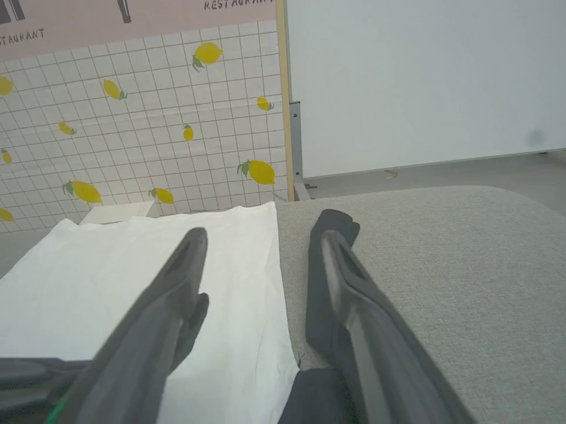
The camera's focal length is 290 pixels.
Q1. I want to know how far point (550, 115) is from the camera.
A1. The depth is 1.108 metres.

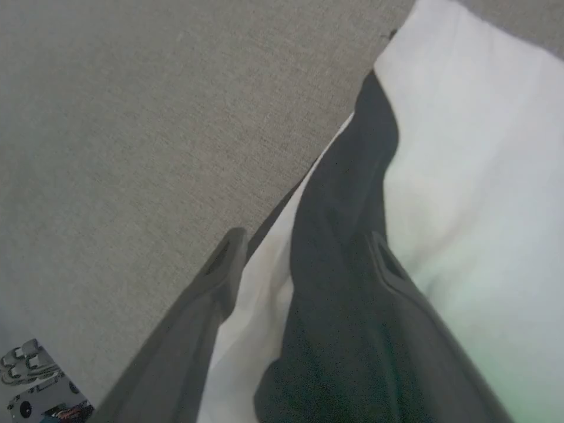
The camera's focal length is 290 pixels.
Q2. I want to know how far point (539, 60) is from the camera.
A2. The depth is 0.132 metres.

